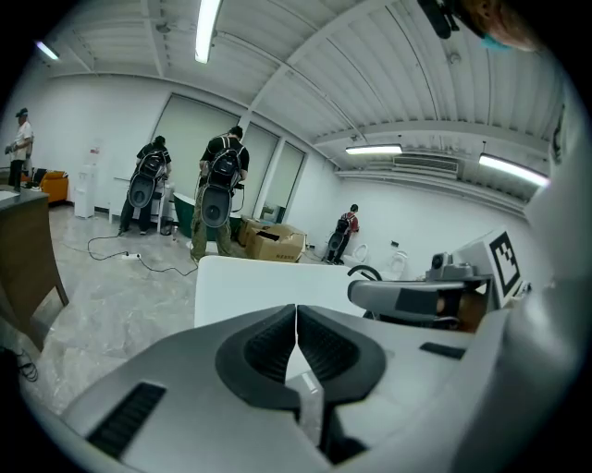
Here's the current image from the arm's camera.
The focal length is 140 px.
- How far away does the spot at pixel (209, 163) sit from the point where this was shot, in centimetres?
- 130.6 centimetres.
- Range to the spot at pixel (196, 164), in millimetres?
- The camera is 2442 millimetres from the spot at pixel (196, 164).
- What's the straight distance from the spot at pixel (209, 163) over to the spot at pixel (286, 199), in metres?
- I get 2.721 metres.
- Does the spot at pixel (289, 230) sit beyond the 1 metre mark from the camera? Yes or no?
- Yes
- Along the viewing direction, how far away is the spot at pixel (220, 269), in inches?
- Looks like 29.3 inches.
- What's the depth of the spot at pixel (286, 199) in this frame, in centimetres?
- Roughly 392.8 centimetres from the viewpoint.
